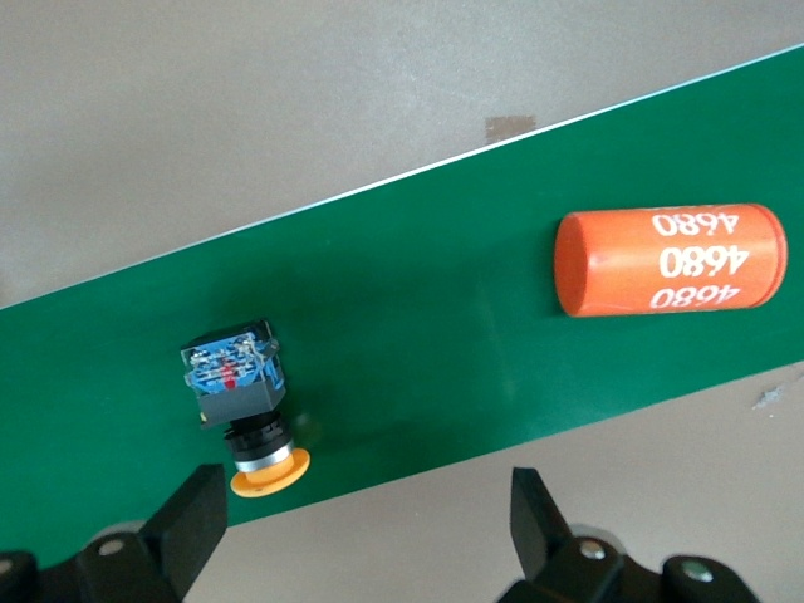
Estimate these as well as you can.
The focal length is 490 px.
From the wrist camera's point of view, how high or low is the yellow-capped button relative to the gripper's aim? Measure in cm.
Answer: 0.8cm up
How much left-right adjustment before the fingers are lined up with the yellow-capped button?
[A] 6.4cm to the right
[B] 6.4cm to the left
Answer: B
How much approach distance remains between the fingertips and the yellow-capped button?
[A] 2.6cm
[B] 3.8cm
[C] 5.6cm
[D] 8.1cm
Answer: C
